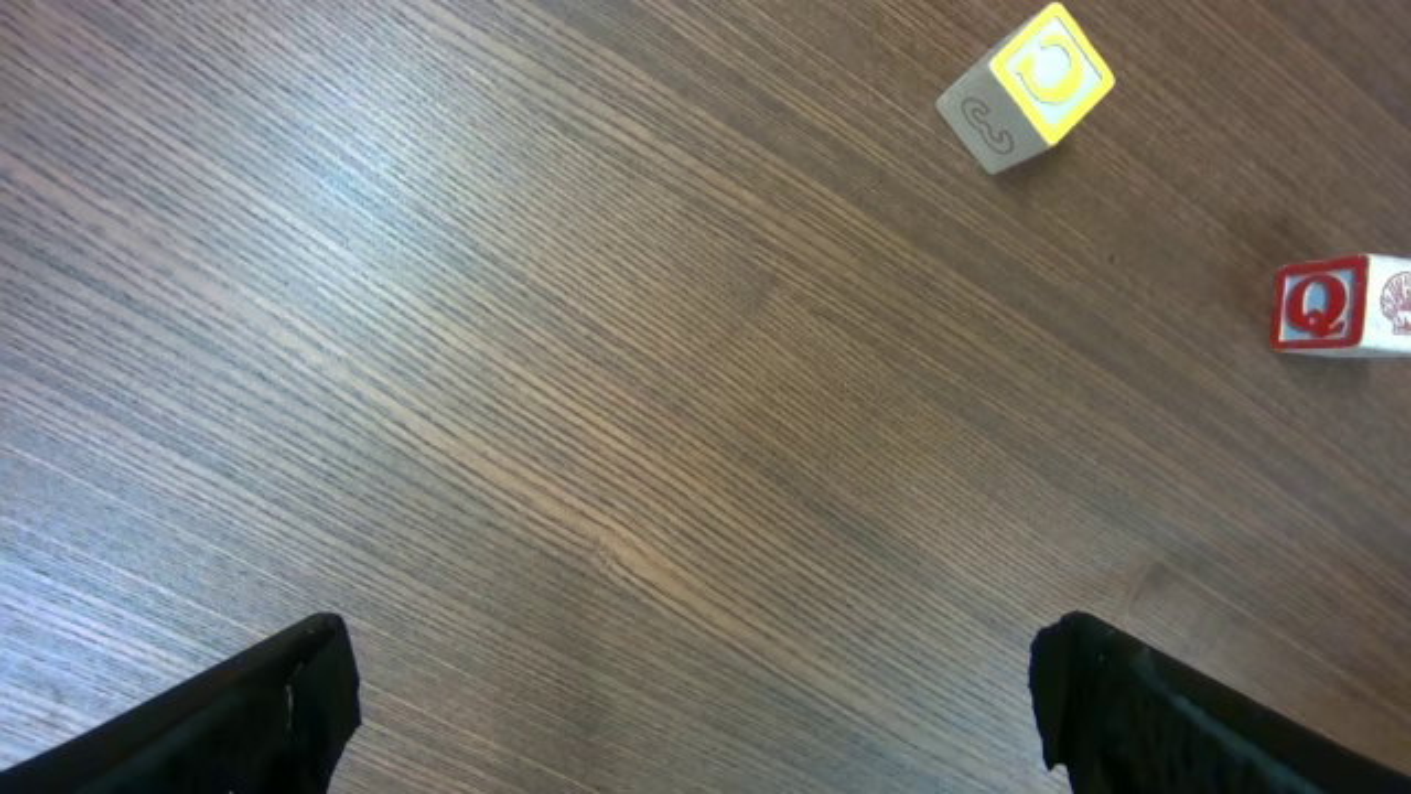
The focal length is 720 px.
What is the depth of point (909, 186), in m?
0.225
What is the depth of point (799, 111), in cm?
21.8
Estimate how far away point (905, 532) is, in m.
0.227
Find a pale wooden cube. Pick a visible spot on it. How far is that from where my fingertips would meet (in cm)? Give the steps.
Where the fingertips would meet: at (701, 652), depth ≈ 9.5 cm
Pale wooden cube: at (1041, 78), depth ≈ 19.8 cm
Ahead = object depth − fingertip depth = 19.8 − 9.5 = 10.3 cm
Right of the fingertips ≈ 9.4 cm
Down from the fingertips ≈ -12.3 cm
Straight-line distance = √(ahead² + right² + down²) = √(10.3² + 9.4² + (-12.3)²) = 18.6 cm
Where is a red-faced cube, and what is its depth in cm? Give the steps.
Location: (1345, 296)
Edges: (1341, 259), (1341, 353)
Span in pixels = 353 − 259 = 94 px
Actual span ≈ 3.1 cm
Distance from the camera = focal length × actual span ÷ span in pixels = 720 × 3.1 ÷ 94 = 23.7 cm
